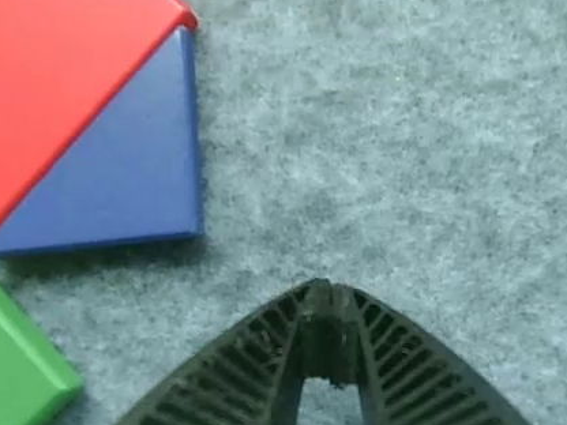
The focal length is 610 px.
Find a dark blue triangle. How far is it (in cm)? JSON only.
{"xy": [113, 180], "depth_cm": 12.9}
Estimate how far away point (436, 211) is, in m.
0.14
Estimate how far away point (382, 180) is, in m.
0.14
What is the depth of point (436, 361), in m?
0.10
